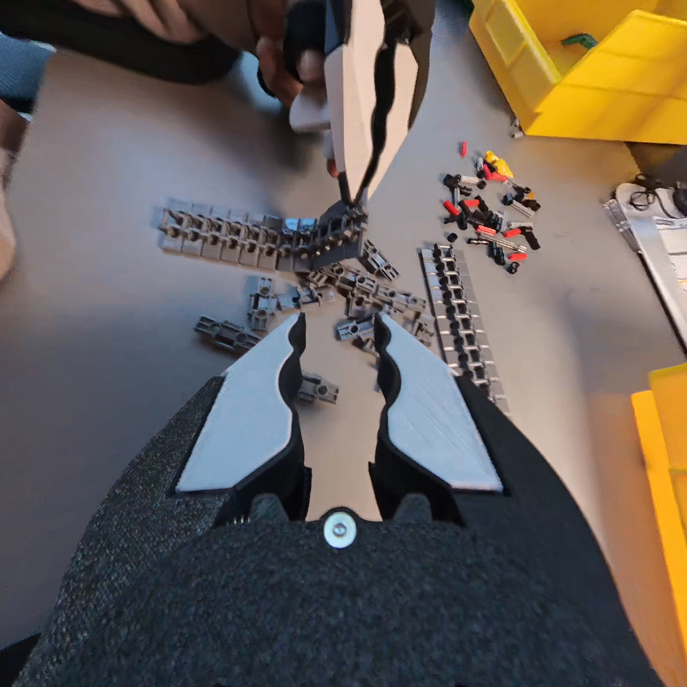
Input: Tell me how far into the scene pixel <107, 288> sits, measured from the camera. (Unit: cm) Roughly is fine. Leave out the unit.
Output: 17
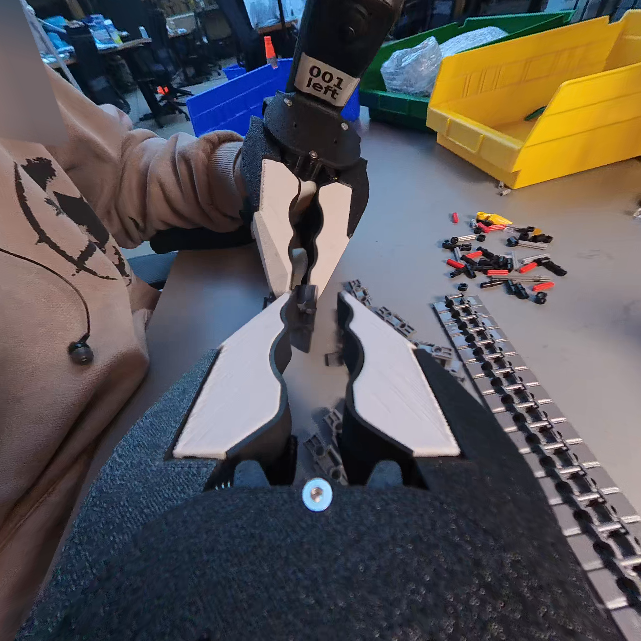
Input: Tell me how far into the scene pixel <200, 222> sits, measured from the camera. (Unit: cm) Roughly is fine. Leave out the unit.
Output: 32
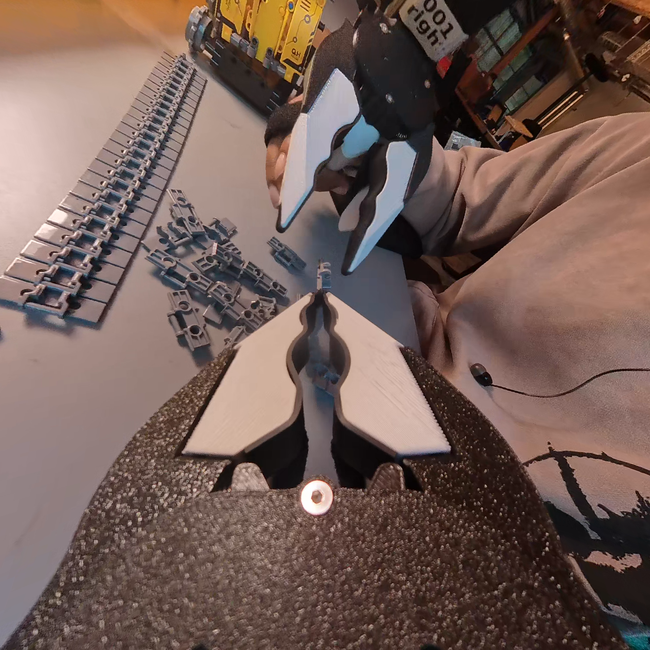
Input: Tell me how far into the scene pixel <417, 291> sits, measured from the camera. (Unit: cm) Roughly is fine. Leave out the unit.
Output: 36
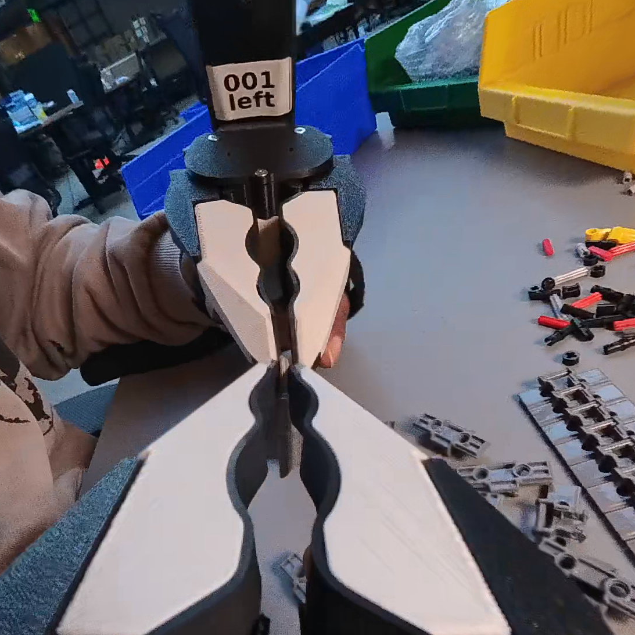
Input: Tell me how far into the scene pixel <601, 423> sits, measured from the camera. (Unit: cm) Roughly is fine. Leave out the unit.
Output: 20
